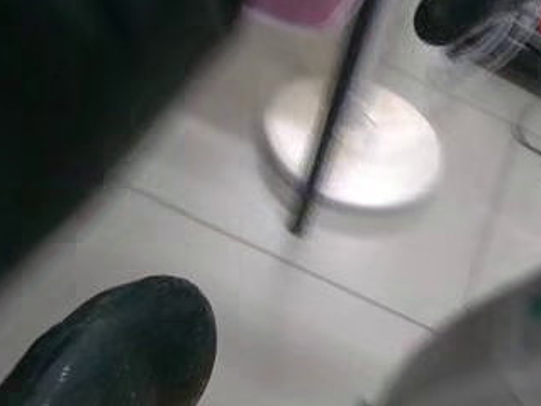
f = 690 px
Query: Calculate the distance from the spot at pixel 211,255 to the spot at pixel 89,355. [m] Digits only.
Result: 0.927
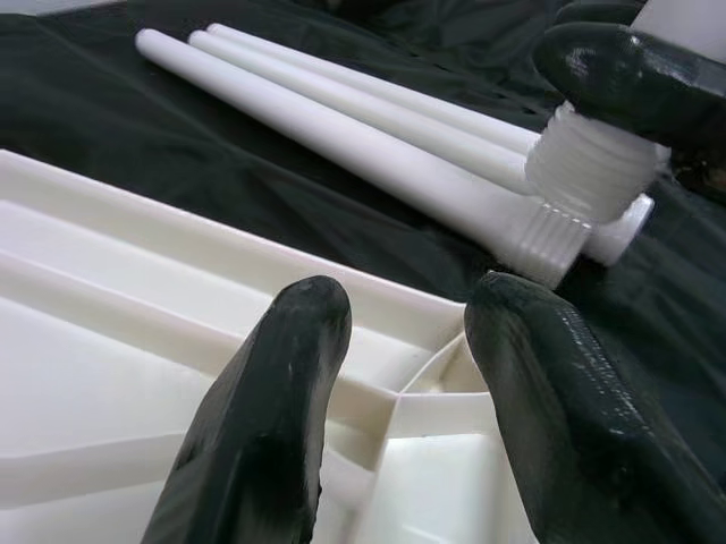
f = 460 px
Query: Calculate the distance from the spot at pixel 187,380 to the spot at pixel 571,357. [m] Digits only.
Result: 0.137
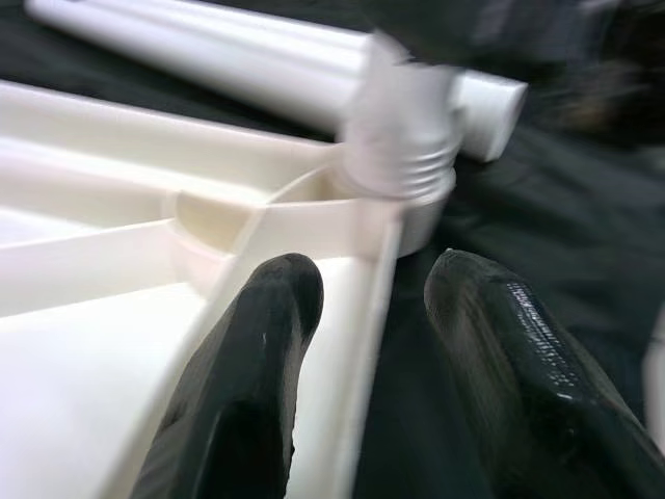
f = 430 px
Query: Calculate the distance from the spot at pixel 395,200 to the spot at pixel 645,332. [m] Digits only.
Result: 0.125
